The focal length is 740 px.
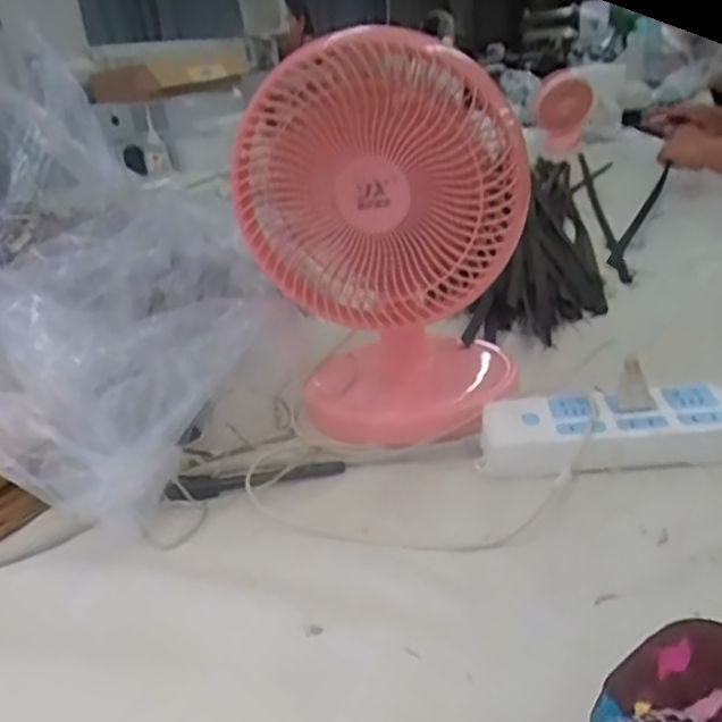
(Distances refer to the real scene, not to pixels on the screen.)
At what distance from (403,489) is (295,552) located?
0.325 feet

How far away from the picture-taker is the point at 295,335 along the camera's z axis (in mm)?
691

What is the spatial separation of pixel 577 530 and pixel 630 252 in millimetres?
717

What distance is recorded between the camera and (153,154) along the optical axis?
2.141m

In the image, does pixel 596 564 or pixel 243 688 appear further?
pixel 596 564

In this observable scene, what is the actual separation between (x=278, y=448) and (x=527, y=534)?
226 mm

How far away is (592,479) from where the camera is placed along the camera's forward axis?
51.2 cm

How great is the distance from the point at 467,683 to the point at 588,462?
0.674 ft

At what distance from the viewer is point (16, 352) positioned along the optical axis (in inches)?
22.51

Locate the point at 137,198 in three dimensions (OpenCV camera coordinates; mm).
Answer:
(-251, -183, 835)

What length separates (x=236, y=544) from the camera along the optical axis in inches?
19.25

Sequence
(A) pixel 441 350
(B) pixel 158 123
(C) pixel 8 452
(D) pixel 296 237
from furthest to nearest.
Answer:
(B) pixel 158 123
(A) pixel 441 350
(D) pixel 296 237
(C) pixel 8 452

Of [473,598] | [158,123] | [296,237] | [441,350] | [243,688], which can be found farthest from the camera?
[158,123]

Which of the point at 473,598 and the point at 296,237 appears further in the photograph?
the point at 296,237

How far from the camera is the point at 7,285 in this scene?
613 mm

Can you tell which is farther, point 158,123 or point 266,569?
point 158,123

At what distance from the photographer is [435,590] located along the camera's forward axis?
0.435m

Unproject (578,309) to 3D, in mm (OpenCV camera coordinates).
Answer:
(239, -57, 815)

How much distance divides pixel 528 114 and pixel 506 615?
82.16 inches

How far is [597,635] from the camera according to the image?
1.277 feet

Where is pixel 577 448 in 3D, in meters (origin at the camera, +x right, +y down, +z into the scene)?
(0.151, 0.061, 0.517)

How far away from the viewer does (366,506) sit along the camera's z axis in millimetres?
517

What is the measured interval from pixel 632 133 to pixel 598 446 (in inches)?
72.80
